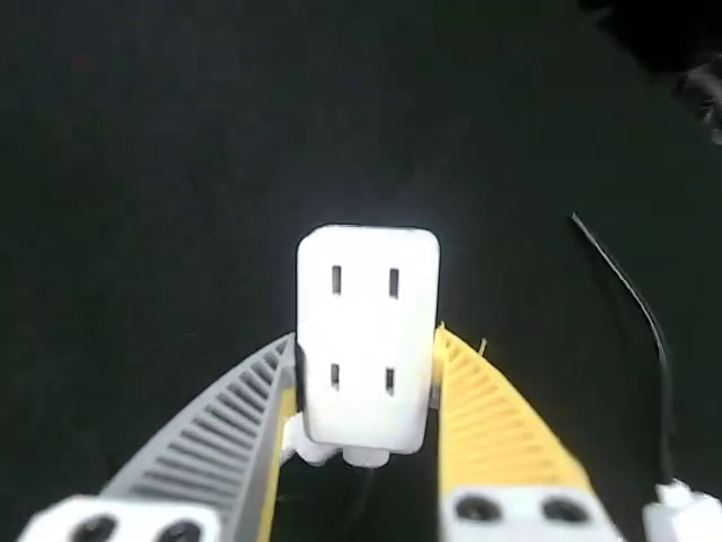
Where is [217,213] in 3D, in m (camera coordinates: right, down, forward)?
(-0.048, -0.018, 0.186)

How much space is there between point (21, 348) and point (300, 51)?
0.483 ft

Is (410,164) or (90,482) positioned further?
(410,164)

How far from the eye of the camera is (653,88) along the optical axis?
0.271 meters

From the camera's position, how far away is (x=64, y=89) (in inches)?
6.96

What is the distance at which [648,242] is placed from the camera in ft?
0.824

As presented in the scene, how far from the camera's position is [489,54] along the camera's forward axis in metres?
0.239

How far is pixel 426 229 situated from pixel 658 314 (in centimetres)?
12.6

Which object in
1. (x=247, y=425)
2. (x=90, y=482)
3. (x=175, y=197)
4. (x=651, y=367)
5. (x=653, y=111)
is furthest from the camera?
(x=653, y=111)

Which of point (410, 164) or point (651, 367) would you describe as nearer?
point (410, 164)

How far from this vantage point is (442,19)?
0.769 ft

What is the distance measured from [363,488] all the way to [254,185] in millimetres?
118

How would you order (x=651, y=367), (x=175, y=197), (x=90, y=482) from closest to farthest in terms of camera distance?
1. (x=90, y=482)
2. (x=175, y=197)
3. (x=651, y=367)

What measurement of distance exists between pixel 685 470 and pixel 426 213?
171mm

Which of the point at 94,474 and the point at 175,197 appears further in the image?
the point at 175,197

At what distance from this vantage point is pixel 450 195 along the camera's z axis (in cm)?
21.9

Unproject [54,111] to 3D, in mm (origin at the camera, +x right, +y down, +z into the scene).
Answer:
(-100, -52, 175)

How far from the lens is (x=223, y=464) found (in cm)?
8.6

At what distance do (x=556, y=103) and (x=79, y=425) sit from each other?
24.0 cm

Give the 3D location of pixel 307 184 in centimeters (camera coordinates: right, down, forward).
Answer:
(-1.6, -3.1, 19.9)

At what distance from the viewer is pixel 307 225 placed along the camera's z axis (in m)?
0.196

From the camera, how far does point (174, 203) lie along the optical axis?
18.2 cm

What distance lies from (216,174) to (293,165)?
0.030 metres
